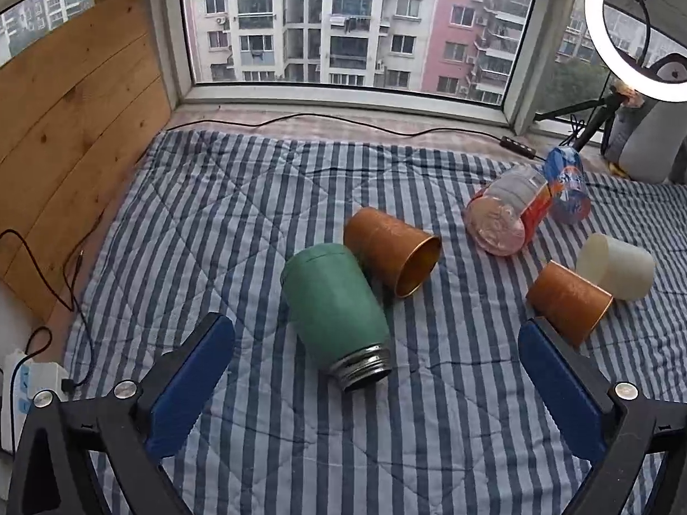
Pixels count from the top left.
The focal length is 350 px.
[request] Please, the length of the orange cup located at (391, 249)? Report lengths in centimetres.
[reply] 10.0 cm
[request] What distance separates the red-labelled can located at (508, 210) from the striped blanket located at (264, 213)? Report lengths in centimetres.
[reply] 28.5 cm
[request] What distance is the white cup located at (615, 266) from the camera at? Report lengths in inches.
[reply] 12.8 in
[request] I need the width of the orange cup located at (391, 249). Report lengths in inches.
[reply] 2.6 in
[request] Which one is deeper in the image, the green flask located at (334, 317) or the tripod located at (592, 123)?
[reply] The tripod
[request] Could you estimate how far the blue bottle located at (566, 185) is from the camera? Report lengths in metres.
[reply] 0.428 m
